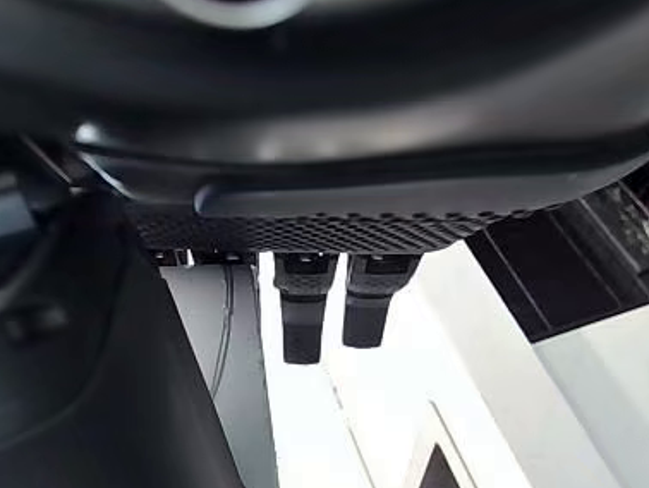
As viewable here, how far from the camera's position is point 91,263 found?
5.4 centimetres

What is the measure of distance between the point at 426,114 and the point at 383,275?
0.307ft

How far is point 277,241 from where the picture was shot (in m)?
0.097

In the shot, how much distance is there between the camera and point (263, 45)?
46 mm

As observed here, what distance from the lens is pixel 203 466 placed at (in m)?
0.063

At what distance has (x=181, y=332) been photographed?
0.068 metres

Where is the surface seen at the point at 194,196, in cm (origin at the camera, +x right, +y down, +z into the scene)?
(-1.6, -0.6, 6.3)

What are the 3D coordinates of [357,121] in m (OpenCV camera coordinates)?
(0.003, -0.012, 0.053)

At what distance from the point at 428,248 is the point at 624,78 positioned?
0.056m

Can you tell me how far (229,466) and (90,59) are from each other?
0.187 feet

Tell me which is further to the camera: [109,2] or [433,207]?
[433,207]

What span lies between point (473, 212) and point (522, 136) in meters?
0.014

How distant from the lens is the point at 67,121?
0.048 m

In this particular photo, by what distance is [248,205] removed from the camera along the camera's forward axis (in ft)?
0.211

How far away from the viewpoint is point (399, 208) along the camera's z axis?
0.223 ft

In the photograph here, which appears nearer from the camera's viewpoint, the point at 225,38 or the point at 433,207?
the point at 225,38

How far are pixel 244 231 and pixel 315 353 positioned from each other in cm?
9.0

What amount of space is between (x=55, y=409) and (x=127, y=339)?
0.011 m

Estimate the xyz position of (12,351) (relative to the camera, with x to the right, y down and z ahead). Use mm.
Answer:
(-28, 10, 44)

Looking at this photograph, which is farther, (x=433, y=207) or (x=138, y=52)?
(x=433, y=207)

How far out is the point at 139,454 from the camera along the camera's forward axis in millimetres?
53
